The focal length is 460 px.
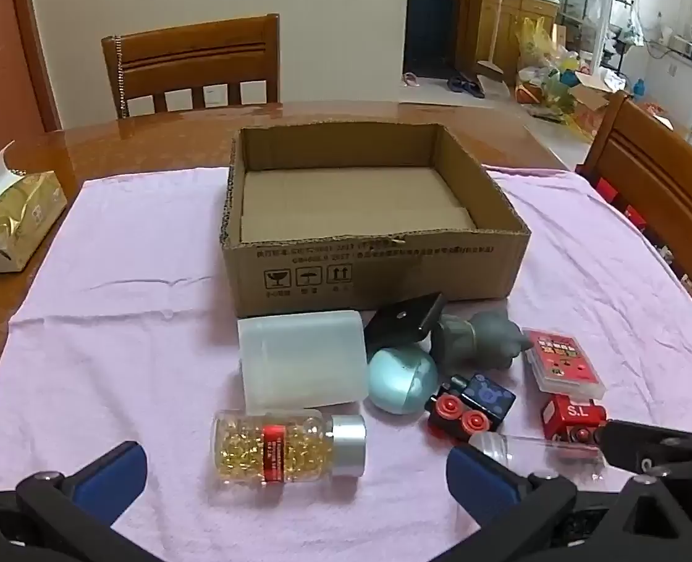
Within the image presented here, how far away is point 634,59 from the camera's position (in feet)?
11.439

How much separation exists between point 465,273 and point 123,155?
1.694 feet

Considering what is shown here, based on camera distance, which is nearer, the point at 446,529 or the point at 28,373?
the point at 446,529

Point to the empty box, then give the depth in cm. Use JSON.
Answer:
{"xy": [373, 268], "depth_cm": 35.6}

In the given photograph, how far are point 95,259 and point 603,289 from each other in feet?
1.714

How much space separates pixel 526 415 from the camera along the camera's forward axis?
1.038 ft

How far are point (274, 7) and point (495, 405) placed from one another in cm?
208.5

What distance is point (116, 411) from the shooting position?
0.295m

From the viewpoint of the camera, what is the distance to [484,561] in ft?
0.196

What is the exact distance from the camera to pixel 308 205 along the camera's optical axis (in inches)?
19.05

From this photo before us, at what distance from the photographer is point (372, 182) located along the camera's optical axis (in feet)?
1.741

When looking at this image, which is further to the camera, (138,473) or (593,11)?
(593,11)

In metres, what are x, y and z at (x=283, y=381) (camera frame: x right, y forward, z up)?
(-0.039, 0.285, -0.063)

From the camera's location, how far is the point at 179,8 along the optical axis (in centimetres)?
174.4

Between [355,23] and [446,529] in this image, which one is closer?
[446,529]

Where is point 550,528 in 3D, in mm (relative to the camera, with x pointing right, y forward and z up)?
(41, 73, -46)

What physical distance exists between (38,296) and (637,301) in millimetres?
612

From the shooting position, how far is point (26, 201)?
0.419 m
